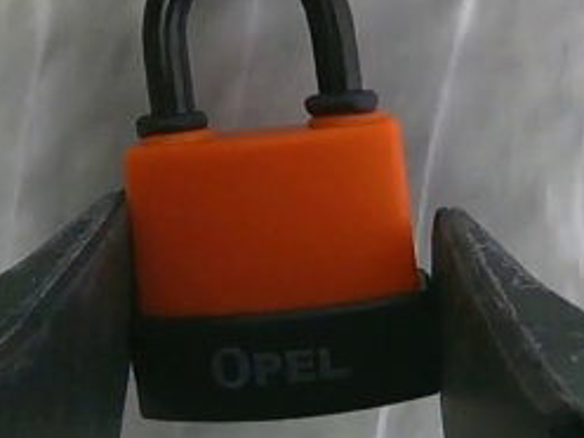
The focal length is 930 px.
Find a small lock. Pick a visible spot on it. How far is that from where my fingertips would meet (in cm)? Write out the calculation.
Where the fingertips would meet: pixel (294, 224), depth ≈ 14.9 cm
Small lock: pixel (283, 302), depth ≈ 13.1 cm
Ahead = object depth - fingertip depth = 13.1 - 14.9 = -1.8 cm
Right of the fingertips ≈ -0.1 cm
Down from the fingertips ≈ 0.9 cm
Straight-line distance = √(ahead² + right² + down²) = √((-1.8)² + (-0.1)² + 0.9²) = 2.0 cm
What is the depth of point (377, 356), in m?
0.13
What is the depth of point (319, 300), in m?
0.13
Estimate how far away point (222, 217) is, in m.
0.13
